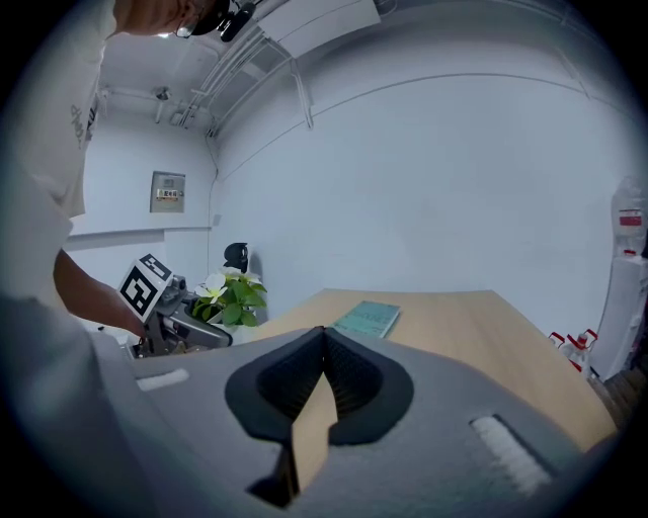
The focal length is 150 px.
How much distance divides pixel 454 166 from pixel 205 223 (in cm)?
259.2

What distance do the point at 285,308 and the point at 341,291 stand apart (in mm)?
689

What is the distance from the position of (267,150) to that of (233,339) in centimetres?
161.6

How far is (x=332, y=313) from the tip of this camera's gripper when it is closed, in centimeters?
58.0

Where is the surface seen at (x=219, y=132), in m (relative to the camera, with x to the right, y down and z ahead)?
(-1.607, -1.873, 1.667)

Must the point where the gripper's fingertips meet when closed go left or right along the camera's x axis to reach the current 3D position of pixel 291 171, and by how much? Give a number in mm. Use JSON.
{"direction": "left", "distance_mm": 272}

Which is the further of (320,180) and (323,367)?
(320,180)

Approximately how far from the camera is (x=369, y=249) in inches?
35.44

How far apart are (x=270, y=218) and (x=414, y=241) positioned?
1.141 meters

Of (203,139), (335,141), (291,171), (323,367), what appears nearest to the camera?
(323,367)

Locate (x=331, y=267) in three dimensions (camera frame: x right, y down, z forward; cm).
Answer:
(4.0, 8.1, 104.8)

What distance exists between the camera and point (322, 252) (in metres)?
1.071

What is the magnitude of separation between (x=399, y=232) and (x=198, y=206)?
2365 mm

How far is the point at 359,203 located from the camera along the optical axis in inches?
35.31

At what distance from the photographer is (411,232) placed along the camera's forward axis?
766mm

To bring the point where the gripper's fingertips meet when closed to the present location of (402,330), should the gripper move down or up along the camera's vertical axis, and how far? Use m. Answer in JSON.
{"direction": "down", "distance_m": 0.190}

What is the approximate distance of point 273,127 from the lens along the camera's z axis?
119.6 centimetres

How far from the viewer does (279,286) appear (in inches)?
53.27

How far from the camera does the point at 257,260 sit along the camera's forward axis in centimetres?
148.4

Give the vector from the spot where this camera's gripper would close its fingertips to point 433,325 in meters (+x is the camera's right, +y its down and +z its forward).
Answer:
(0.368, 0.179, 0.320)

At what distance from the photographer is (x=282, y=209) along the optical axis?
1.221 m

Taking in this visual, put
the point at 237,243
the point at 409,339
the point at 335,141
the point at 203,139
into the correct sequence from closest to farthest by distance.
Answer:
the point at 409,339 → the point at 335,141 → the point at 237,243 → the point at 203,139

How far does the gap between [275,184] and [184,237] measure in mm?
1462

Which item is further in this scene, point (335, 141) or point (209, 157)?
point (209, 157)

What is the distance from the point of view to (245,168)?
1459mm

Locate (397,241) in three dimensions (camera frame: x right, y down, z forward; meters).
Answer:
(0.400, -0.081, 0.811)
